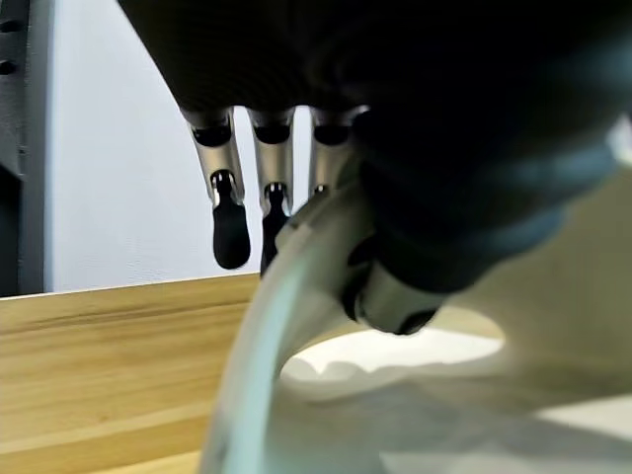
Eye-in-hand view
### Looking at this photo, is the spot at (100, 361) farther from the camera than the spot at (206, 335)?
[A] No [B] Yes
[B]

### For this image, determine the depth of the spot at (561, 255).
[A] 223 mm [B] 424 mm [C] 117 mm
[C]

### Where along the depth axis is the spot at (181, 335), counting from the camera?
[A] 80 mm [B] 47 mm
[A]

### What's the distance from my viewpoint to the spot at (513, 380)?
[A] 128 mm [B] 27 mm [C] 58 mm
[A]

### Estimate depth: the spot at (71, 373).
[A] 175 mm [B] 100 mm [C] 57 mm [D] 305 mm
[B]

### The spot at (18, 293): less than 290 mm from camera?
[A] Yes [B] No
[A]

